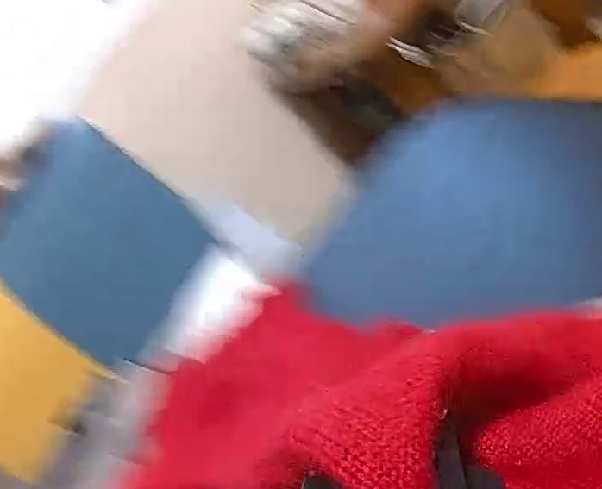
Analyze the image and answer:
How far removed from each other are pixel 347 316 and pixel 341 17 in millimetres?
813

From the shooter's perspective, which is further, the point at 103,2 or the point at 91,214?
the point at 103,2

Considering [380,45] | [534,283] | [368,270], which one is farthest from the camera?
[380,45]

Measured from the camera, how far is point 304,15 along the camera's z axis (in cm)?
115.0

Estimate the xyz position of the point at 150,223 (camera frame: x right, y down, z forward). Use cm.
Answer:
(-31.4, -4.5, 107.5)

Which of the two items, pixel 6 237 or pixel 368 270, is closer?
pixel 368 270

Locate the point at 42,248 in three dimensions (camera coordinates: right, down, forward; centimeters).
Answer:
(-55.7, 0.1, 104.2)

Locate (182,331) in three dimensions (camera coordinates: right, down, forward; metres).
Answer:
(-0.223, 0.158, 0.963)

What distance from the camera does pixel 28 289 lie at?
3.403 feet

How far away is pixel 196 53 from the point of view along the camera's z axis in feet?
4.245

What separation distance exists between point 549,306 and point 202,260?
0.869m

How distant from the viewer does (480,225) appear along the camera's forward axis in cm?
40.1

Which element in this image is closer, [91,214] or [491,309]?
[491,309]

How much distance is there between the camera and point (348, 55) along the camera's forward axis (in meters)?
0.918

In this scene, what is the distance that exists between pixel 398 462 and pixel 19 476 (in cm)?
129.6

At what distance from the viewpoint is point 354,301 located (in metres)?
0.472

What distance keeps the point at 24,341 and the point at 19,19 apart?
84.2 centimetres

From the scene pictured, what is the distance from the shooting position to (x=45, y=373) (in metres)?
1.047

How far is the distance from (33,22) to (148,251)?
2.495 feet

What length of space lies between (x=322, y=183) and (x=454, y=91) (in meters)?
0.534

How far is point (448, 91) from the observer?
99.8cm

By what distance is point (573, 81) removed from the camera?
978 mm

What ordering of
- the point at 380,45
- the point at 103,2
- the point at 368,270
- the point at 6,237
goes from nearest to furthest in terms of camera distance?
the point at 368,270 < the point at 380,45 < the point at 6,237 < the point at 103,2
